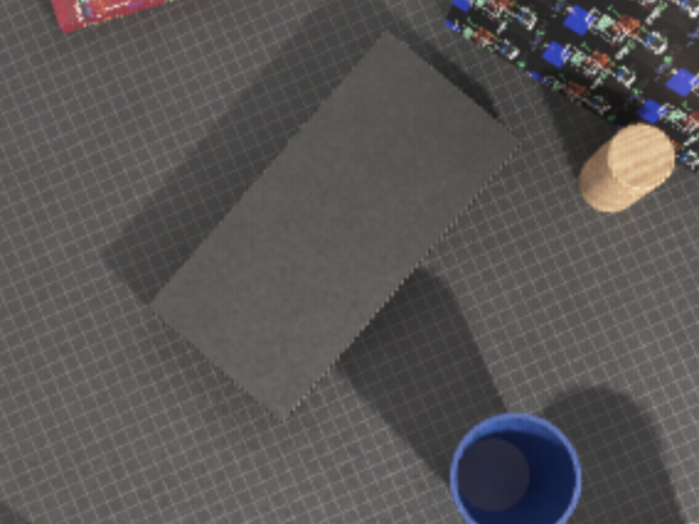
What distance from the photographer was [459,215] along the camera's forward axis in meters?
0.828

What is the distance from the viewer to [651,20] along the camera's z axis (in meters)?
0.703

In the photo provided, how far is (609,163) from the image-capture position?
790mm

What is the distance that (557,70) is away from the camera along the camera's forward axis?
839 millimetres

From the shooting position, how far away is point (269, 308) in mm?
816

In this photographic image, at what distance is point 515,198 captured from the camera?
86.4cm

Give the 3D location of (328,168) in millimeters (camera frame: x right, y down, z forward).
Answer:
(-13, -56, 828)

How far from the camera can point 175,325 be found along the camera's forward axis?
81.2 cm

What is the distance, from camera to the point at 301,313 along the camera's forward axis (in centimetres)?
81.6

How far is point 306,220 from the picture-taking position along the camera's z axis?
82.4 centimetres

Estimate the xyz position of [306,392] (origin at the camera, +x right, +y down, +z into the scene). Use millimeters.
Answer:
(-25, 77, 810)
